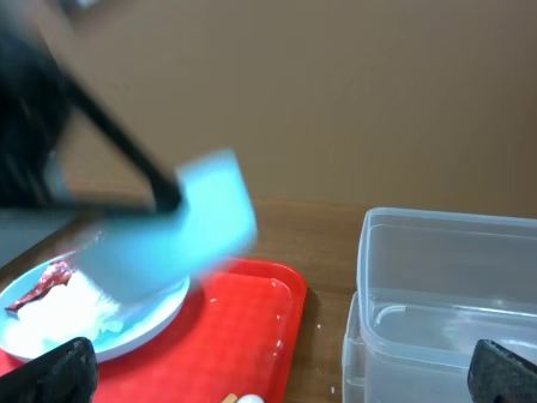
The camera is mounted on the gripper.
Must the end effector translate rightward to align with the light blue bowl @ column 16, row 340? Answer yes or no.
no
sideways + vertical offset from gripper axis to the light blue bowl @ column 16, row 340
left: 0.239 meters / down: 0.173 meters
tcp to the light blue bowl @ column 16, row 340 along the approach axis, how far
0.193 meters
